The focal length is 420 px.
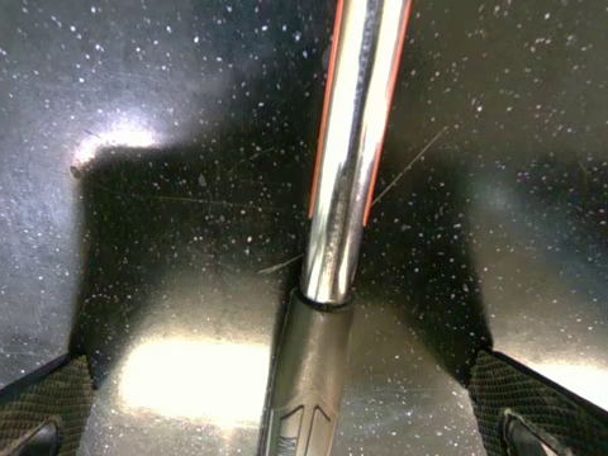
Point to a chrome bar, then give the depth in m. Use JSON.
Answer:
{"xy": [348, 151], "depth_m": 0.074}

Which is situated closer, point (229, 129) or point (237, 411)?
point (229, 129)

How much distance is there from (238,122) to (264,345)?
5.1 centimetres

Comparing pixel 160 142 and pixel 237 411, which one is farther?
pixel 237 411

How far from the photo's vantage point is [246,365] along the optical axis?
0.320 ft

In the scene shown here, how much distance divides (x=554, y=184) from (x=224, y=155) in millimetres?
65

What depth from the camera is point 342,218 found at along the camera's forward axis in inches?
3.09

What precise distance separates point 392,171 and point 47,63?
2.61 inches

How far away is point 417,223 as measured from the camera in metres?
0.086

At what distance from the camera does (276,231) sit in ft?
0.280

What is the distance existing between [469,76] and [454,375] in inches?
2.67

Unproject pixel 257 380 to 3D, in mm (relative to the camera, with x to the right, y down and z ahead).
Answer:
(-11, 37, 99)

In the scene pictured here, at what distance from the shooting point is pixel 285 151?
7.9 cm

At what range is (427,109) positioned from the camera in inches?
3.05

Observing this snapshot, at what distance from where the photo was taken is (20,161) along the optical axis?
7.8cm

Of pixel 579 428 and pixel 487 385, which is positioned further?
pixel 487 385

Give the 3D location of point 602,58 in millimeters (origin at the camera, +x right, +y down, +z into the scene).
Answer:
(53, -30, 76)

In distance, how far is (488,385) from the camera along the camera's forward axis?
9.2 centimetres
